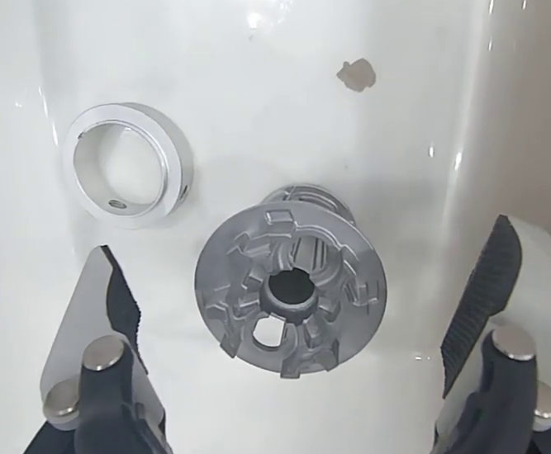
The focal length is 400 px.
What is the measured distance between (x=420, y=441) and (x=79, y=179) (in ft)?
0.67

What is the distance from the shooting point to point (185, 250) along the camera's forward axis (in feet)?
0.61

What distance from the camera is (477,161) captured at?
14.7 cm

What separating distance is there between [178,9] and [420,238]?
134 mm

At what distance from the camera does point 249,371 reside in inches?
7.91

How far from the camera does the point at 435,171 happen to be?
155 millimetres

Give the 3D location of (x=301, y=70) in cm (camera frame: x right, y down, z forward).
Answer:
(0.9, -5.9, 15.3)

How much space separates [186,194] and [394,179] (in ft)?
0.29

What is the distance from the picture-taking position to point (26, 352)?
21.5 centimetres

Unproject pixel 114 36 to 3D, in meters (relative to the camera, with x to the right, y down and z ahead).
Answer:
(-0.065, -0.074, 0.159)

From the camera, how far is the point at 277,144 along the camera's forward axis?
0.536ft

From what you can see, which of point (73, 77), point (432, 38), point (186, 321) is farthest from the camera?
point (186, 321)

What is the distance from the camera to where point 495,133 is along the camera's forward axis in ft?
0.46

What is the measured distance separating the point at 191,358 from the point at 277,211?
11.1 cm

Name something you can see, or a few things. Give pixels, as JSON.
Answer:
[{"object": "bright ring collar", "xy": [126, 167]}, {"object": "dark cast wheel", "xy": [290, 289]}]

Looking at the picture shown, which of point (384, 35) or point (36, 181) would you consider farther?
point (36, 181)

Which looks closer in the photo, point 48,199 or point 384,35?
point 384,35

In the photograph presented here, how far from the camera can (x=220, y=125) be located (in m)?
0.16
